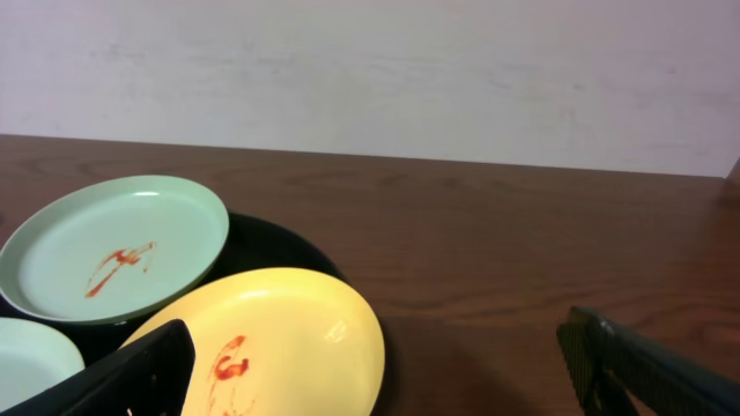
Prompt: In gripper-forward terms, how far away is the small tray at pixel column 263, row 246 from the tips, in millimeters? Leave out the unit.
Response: 261

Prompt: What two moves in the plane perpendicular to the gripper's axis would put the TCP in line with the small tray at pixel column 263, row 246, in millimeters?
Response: 108 left; 126 down

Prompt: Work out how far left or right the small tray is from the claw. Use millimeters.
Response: 108 left

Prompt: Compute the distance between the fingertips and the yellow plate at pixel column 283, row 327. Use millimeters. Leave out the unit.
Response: 209

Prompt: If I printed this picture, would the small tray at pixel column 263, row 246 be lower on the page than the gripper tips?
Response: no

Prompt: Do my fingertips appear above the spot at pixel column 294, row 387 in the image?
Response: yes

